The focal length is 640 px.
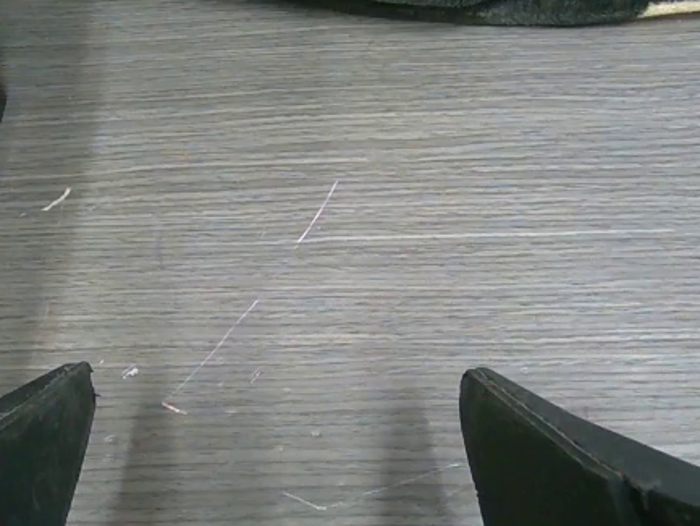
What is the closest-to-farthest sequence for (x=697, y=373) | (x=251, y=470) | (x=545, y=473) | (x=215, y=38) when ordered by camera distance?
(x=545, y=473)
(x=251, y=470)
(x=697, y=373)
(x=215, y=38)

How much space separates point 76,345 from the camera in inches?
7.49

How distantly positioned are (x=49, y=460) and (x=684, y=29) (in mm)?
271

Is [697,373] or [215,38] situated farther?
[215,38]

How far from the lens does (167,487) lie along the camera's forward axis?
0.562 feet

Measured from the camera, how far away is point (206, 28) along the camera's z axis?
0.843 ft

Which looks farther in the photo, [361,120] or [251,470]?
[361,120]

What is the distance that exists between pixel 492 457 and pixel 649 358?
0.09 metres

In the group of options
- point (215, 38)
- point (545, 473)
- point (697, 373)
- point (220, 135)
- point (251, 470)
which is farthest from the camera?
point (215, 38)

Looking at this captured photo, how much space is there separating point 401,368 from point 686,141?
0.441 ft

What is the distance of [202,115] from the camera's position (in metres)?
0.24

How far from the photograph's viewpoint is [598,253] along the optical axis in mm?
215

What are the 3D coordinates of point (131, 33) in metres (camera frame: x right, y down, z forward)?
(-0.088, -0.093, 0.254)

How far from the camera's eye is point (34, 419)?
10.9 centimetres

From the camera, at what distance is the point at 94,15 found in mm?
258

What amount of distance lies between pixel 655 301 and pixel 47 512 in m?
0.18

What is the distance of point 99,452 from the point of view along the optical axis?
17.5cm

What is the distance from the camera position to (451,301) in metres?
0.20

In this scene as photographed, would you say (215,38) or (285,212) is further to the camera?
(215,38)

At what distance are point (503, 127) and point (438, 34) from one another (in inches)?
1.97

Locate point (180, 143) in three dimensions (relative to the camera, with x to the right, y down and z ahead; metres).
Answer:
(-0.062, -0.044, 0.229)

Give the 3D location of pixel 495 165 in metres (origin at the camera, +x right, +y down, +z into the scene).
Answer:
(0.050, -0.033, 0.230)
